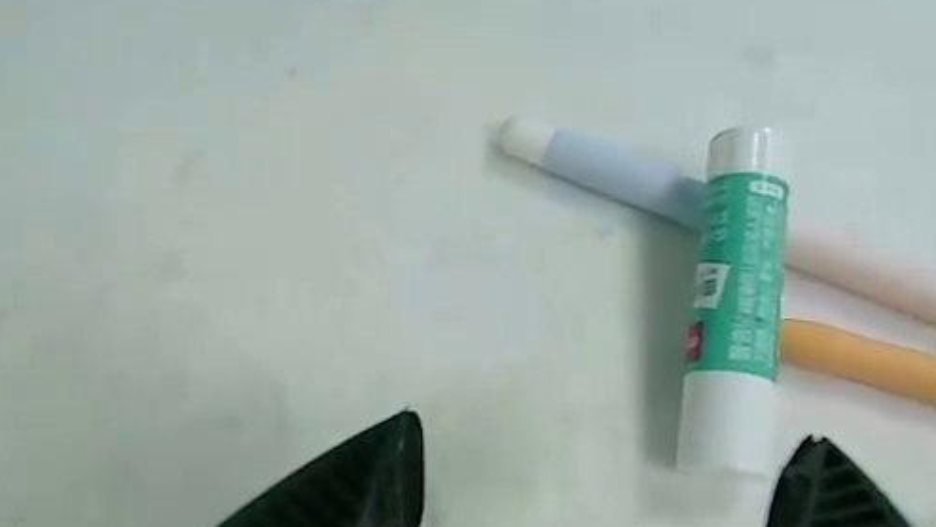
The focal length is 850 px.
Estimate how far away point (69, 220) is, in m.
0.24
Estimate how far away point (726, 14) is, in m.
0.27
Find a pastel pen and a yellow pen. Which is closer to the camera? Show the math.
Pastel pen: pixel (603, 177), depth ≈ 23.5 cm
Yellow pen: pixel (925, 376), depth ≈ 20.7 cm
Depths: 20.7 < 23.5
Answer: yellow pen
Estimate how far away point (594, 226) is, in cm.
23.6
